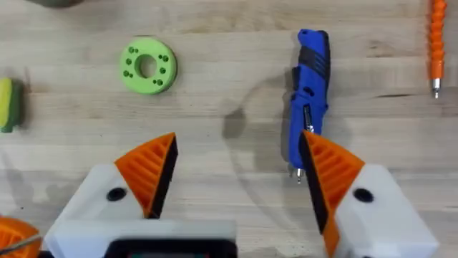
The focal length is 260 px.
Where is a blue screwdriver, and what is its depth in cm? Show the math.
Location: (310, 85)
Endpoints: (290, 104), (327, 107)
Span in pixels = sqrt((327 - 290)**2 + (107 - 104)**2) = 37 px
Real span ~ 5.3 cm
Depth = focal length * real span / span in pixels = 260 * 5.3 / 37 = 37.2 cm
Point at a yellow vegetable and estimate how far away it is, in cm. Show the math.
Location: (6, 105)
Endpoints: (12, 78), (12, 131)
Span in pixels = 131 - 78 = 53 px
Real span ~ 9.0 cm
Depth = focal length * real span / span in pixels = 260 * 9.0 / 53 = 44.2 cm
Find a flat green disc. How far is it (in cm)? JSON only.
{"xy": [149, 66], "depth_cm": 43.0}
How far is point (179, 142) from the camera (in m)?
0.44
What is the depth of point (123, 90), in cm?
44.2
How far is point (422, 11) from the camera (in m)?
0.39
